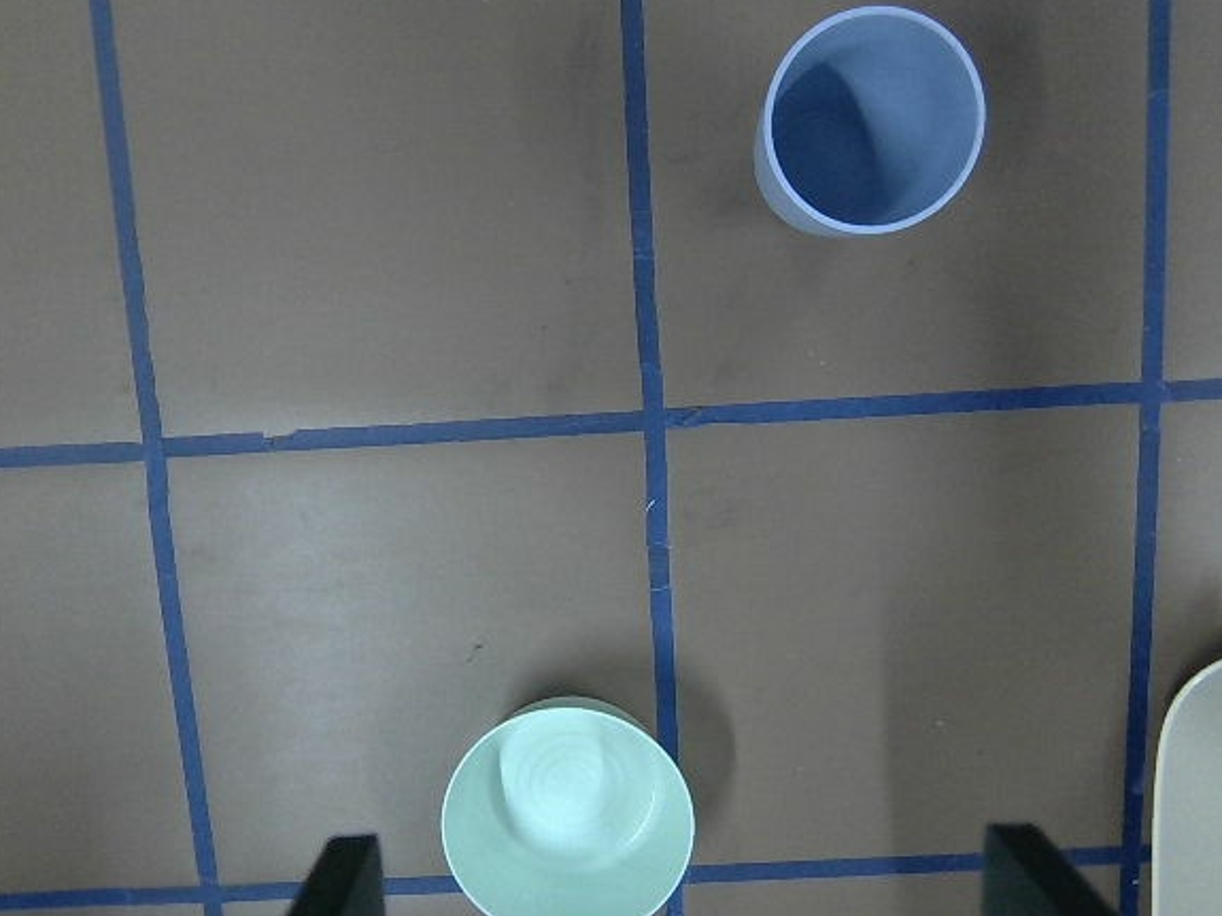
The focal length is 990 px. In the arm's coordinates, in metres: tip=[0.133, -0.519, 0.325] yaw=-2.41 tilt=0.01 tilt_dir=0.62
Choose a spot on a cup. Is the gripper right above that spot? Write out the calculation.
Cup: pixel (568, 808)
Spot straight below the gripper: (643, 547)
Gap right in the image ≈ -0.039 m
Gap up in the image ≈ -0.137 m
Image right, in the arm's axes = (cos(yaw), sin(yaw)) = (cos(-2.41), sin(-2.41)) = (-0.744, -0.668)
Image up, in the arm's axes = (-sin(yaw), cos(yaw)) = (0.668, -0.744)
Move = gap right · image right + gap up · image up = -0.039 · (-0.744, -0.668) + (-0.137) · (0.668, -0.744) = (-0.063, 0.128) m
Target = tip + move = (0.133, -0.519) + (-0.063, 0.128) = (0.070, -0.391) m
Length of the move = √((-0.063)² + 0.128²) = 0.143 m
Lined up (within 0.02 m)? 0.143 ≥ 0.02, so no
